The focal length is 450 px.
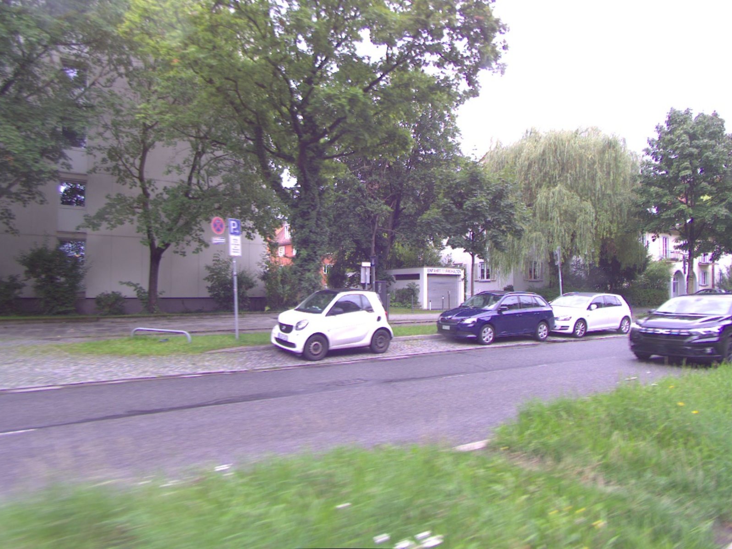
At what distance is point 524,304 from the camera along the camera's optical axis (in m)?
14.2

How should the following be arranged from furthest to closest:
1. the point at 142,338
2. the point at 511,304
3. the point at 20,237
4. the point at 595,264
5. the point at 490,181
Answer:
1. the point at 595,264
2. the point at 20,237
3. the point at 490,181
4. the point at 511,304
5. the point at 142,338

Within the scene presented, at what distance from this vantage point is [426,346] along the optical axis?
12.0m

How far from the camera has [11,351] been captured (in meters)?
9.53

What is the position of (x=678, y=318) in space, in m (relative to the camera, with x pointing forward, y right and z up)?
(9.92, 6.69, -0.90)

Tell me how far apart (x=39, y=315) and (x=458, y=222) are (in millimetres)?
15076

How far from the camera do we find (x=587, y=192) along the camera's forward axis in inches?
1139

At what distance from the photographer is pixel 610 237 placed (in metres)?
29.7

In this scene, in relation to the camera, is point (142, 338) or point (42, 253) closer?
point (142, 338)

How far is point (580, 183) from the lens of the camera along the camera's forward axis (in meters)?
28.5

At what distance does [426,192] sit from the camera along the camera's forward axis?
32342mm

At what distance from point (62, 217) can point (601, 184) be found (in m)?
29.5

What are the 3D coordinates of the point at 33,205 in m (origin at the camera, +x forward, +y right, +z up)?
(19.25, -14.62, 2.94)

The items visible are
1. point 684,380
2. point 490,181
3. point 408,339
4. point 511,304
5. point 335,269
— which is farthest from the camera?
point 335,269

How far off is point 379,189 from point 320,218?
658 inches

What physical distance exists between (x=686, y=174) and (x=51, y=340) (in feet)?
109

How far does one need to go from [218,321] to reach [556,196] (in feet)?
68.2

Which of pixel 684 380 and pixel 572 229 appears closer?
pixel 684 380

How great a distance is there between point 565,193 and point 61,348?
27.4m

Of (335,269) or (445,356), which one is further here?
(335,269)

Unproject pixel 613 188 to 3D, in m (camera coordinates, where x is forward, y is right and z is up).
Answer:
(28.10, 15.02, 5.02)

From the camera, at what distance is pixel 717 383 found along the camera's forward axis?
4865 mm

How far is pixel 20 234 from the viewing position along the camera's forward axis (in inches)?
748
